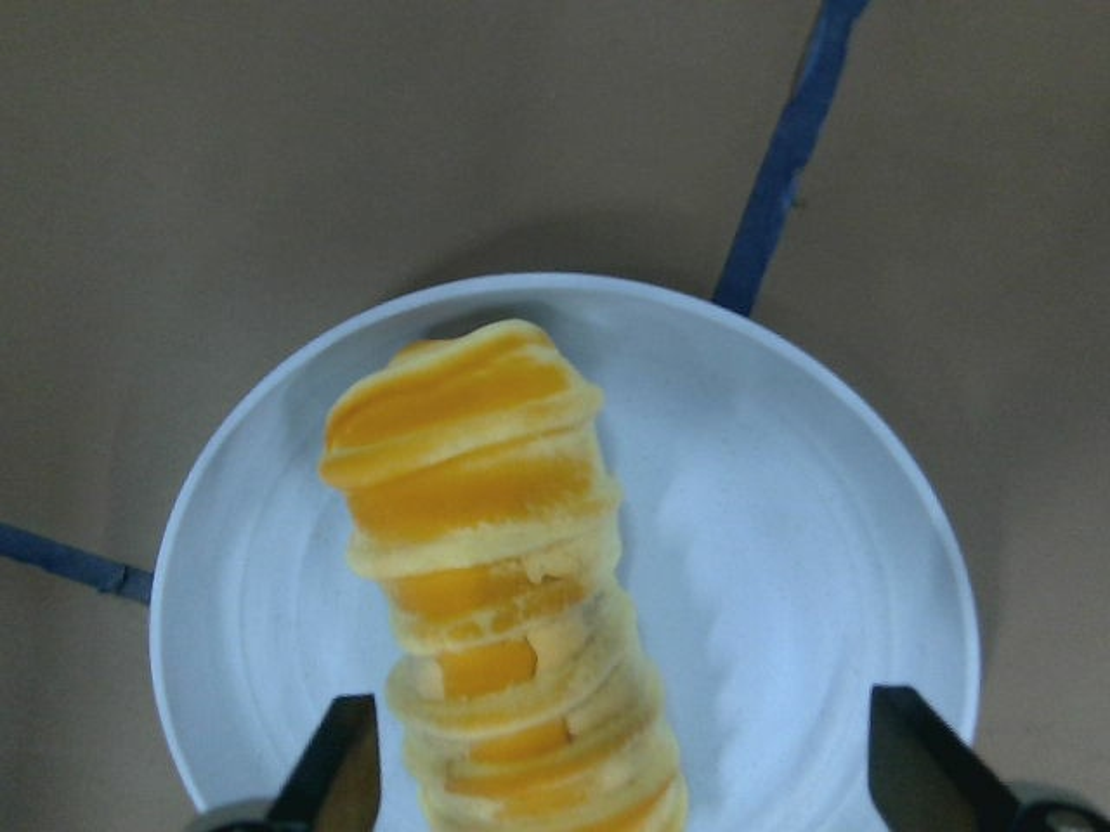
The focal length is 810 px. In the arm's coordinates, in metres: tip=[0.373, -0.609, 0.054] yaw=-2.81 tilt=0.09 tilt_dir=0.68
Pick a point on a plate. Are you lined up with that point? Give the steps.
Plate: at (816, 574)
Where the gripper would land: (619, 665)
Gap right in the image ≈ 0.050 m
Gap up in the image ≈ 0.009 m
Image right, in the arm's axes = (cos(yaw), sin(yaw)) = (cos(-2.81), sin(-2.81)) = (-0.946, -0.326)
Image up, in the arm's axes = (-sin(yaw), cos(yaw)) = (0.326, -0.946)
Move = gap right × image right + gap up × image up = 0.050 × (-0.946, -0.326) + 0.009 × (0.326, -0.946) = (-0.044, -0.025) m
Goal = tip + move = (0.373, -0.609) + (-0.044, -0.025) = (0.329, -0.634) m
Length of the move = √((-0.044)² + (-0.025)²) = 0.051 m
Lined up (within 0.02 m)? 0.051 ≥ 0.02, so no
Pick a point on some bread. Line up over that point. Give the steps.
Bread: at (488, 591)
Where the gripper would land: (619, 665)
Gap right in the image ≈ -0.027 m
Gap up in the image ≈ 0.020 m
Image right, in the arm's axes = (cos(yaw), sin(yaw)) = (cos(-2.81), sin(-2.81)) = (-0.946, -0.326)
Image up, in the arm's axes = (-sin(yaw), cos(yaw)) = (0.326, -0.946)
Move = gap right × image right + gap up × image up = -0.027 × (-0.946, -0.326) + 0.020 × (0.326, -0.946) = (0.032, -0.010) m
Goal = tip + move = (0.373, -0.609) + (0.032, -0.010) = (0.405, -0.619) m
Length of the move = √(0.032² + (-0.010)²) = 0.034 m
Lined up to begin with (within 0.02 m)? 0.034 ≥ 0.02, so no
